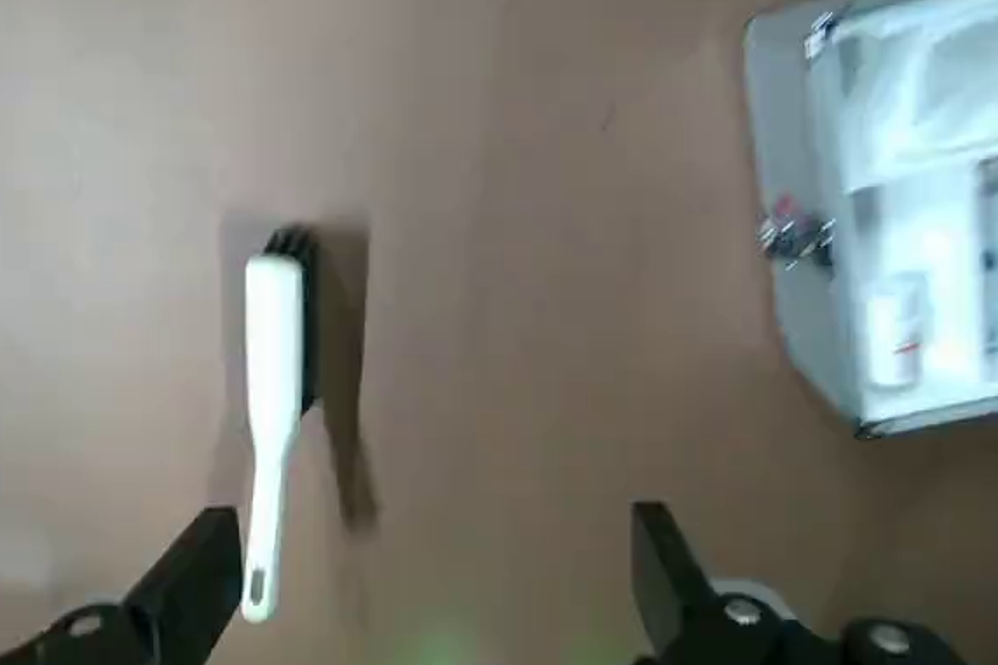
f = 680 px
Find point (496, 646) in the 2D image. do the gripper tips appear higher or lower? higher
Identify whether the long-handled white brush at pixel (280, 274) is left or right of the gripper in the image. left
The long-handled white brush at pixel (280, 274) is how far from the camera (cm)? about 45.5 centimetres
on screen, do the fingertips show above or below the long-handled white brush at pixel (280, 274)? below
